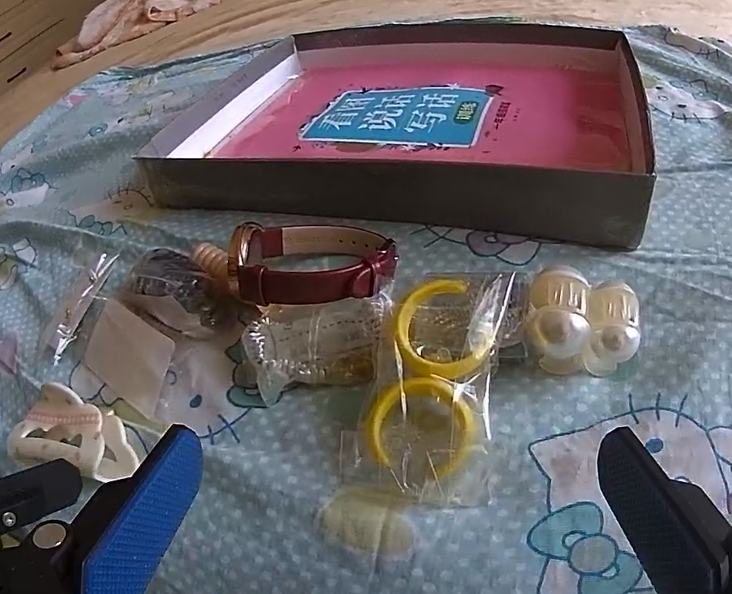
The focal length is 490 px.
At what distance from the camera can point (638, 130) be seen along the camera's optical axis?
23.2 cm

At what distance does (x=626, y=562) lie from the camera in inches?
4.93

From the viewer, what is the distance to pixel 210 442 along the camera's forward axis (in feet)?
0.628

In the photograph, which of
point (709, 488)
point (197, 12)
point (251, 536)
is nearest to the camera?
point (709, 488)

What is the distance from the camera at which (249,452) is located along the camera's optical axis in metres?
0.182

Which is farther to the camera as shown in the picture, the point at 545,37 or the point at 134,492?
the point at 545,37

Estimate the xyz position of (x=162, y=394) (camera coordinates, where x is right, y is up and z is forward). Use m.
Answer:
(-0.094, -0.044, 0.209)

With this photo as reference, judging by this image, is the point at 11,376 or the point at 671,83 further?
the point at 671,83

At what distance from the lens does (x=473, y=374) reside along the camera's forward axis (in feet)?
0.546

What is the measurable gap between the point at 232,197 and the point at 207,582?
0.205m

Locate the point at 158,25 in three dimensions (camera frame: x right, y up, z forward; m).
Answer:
(-0.466, 0.591, 0.889)

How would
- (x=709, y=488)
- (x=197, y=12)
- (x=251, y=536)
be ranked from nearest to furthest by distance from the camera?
(x=709, y=488), (x=251, y=536), (x=197, y=12)

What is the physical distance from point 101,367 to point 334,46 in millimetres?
345

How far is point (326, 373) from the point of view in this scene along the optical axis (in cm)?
19.6

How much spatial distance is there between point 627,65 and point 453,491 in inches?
12.08

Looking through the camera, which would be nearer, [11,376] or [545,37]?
[11,376]

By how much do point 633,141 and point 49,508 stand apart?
0.335 meters

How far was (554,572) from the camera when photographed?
13.1cm

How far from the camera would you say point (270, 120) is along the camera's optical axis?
1.207ft

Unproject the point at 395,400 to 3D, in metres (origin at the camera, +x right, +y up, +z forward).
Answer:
(0.010, -0.036, 0.169)

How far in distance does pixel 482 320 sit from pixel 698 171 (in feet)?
0.598

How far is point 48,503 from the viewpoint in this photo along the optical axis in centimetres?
14.0

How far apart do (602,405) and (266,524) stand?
0.132 m
